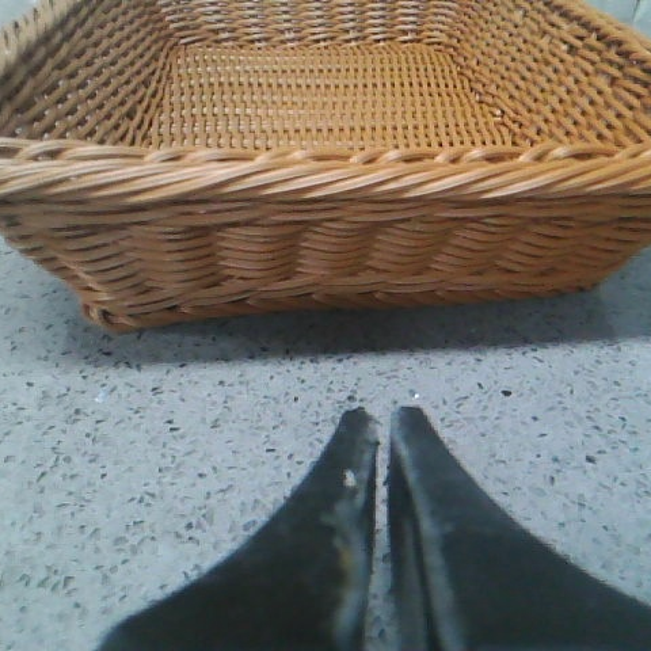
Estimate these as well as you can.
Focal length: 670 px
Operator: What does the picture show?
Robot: An empty brown wicker basket sits on a speckled light grey surface, with dark gripper fingers in front of it.
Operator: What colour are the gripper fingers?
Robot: Black or dark grey.
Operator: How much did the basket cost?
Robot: I can't tell the basket's price from the photo.
Operator: Teleop check — nudging the hand 1 in forward, would it still be short of the empty brown wicker basket seen at [354, 231]? Answer yes or no.
Robot: Yes
Operator: Shift the hand to face the empty brown wicker basket seen at [354, 231]: how much over and up or down?
Robot: Left 0 in, up 1 in
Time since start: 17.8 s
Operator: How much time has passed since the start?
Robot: 17.8 s
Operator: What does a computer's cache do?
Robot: It keeps frequently used data close at hand so it can be accessed faster.
